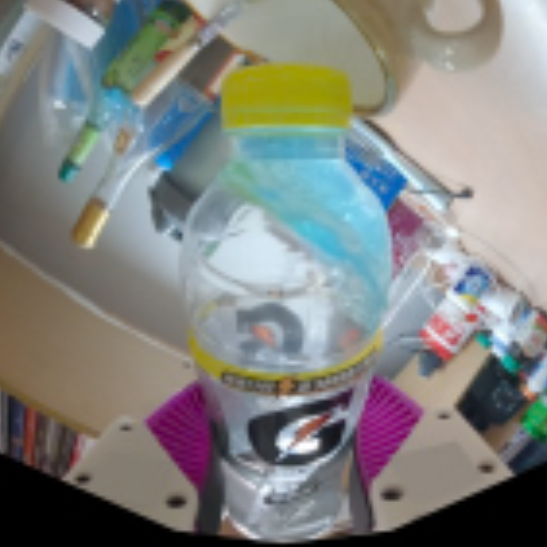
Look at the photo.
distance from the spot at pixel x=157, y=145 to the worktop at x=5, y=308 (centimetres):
33.8
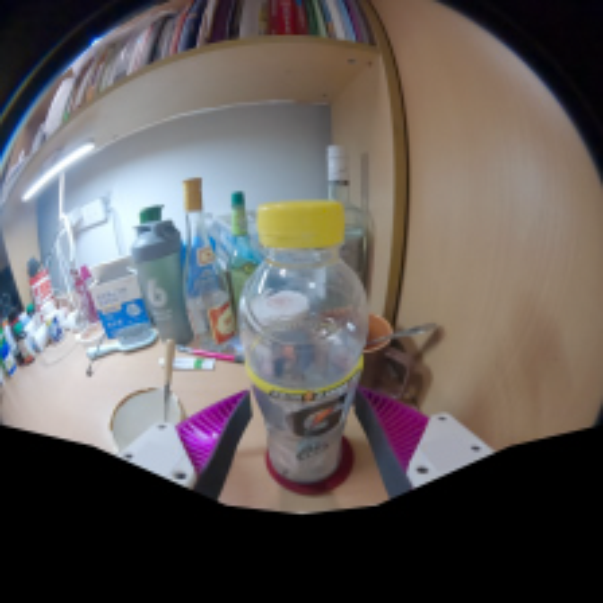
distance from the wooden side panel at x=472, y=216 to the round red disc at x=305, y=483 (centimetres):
29.2
